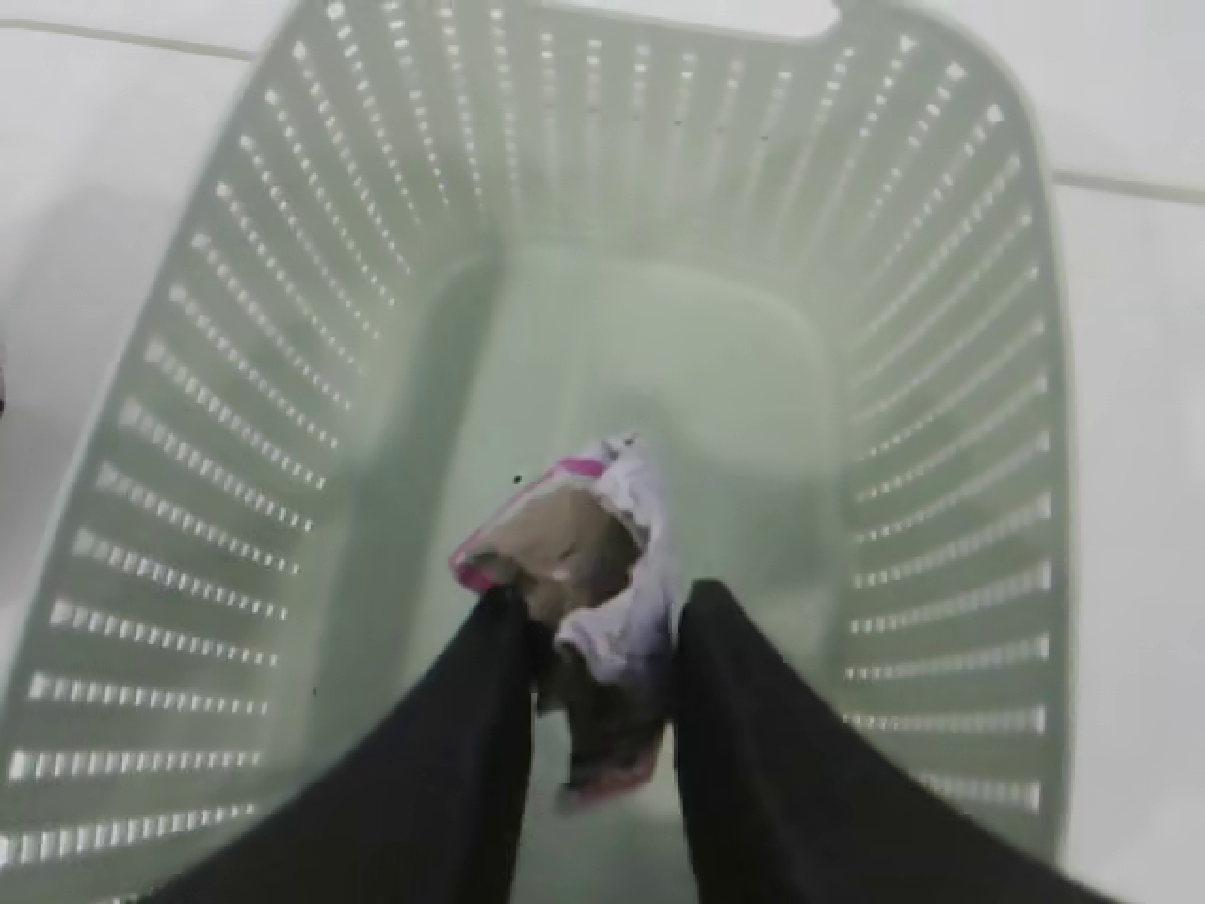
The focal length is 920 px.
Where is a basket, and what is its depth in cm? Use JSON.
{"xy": [492, 234], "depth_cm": 26.0}
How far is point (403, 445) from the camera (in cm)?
24.2
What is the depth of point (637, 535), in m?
0.109
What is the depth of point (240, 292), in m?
0.184
